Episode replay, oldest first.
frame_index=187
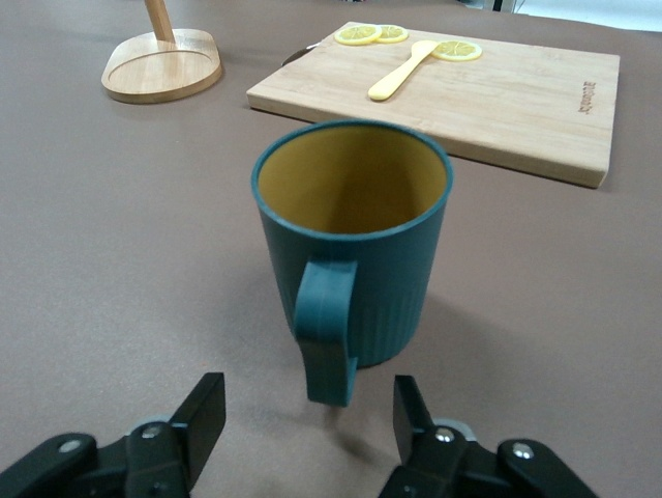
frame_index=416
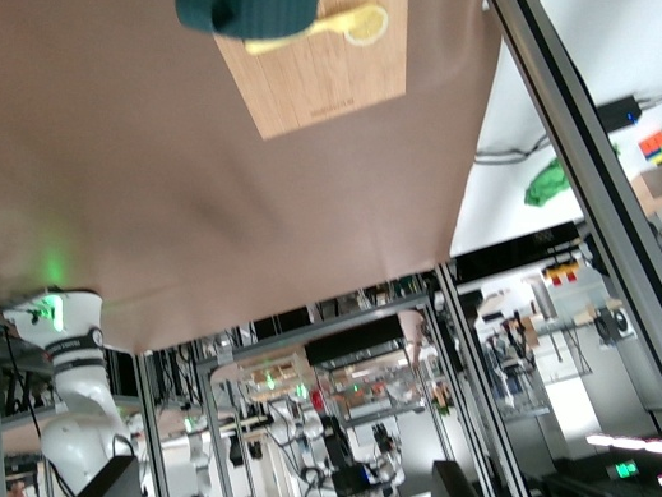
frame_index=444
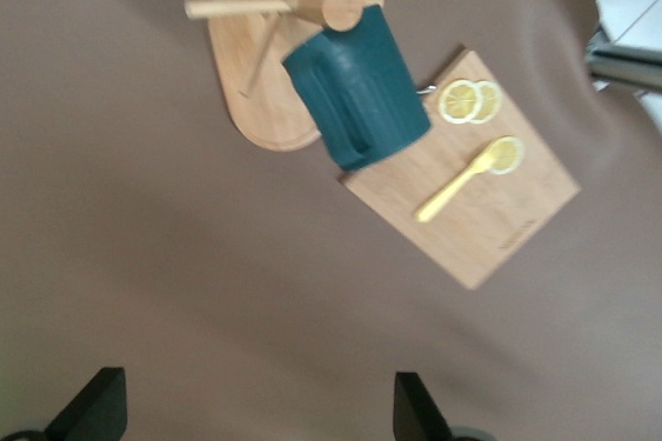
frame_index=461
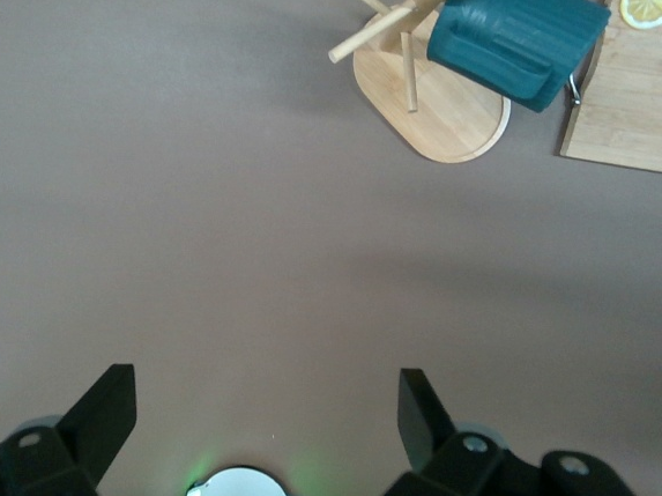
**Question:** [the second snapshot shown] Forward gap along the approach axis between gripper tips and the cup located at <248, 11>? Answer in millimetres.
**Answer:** 99 mm

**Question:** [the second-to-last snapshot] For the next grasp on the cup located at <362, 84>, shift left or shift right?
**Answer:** right

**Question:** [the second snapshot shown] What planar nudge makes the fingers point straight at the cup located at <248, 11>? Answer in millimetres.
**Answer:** left by 25 mm, up by 198 mm

